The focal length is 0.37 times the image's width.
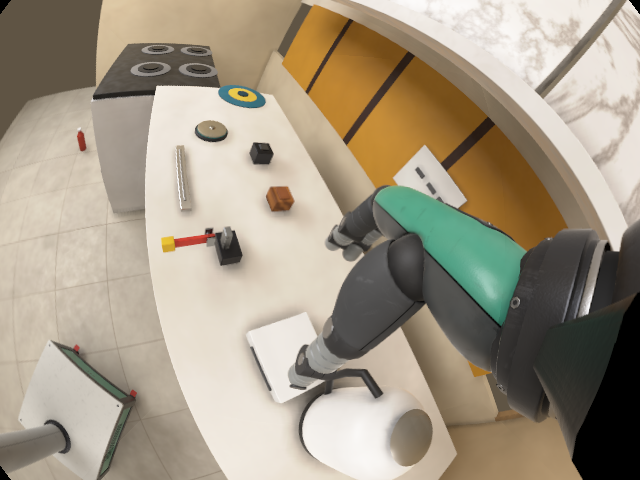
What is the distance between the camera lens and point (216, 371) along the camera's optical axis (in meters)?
0.39

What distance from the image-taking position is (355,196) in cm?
127.3

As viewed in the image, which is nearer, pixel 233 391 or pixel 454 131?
pixel 233 391

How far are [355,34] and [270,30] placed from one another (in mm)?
1180

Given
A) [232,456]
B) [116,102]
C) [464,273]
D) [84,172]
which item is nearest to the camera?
[464,273]

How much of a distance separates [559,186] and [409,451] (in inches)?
35.08

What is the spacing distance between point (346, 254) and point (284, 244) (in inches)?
15.46

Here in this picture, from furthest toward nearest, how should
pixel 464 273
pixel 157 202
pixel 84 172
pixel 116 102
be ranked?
1. pixel 84 172
2. pixel 116 102
3. pixel 157 202
4. pixel 464 273

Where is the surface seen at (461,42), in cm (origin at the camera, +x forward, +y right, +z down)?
(18.8, 18.2, -25.4)

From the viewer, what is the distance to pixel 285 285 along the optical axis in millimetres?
567

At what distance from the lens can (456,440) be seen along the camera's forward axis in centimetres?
72.2

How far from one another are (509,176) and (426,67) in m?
0.56

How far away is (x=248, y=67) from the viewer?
1816mm

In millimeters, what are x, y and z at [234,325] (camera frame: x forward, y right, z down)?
(456, -181, 181)

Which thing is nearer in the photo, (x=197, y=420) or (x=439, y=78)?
(x=197, y=420)

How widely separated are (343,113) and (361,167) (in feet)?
1.04

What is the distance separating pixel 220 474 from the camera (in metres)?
0.72

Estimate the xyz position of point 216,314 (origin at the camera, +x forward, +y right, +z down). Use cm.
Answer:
(44.9, -21.9, 15.7)

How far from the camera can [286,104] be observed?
168.4cm

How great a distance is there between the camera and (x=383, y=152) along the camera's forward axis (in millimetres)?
999

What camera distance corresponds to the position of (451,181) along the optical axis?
2.507 ft

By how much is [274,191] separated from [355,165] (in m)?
0.72
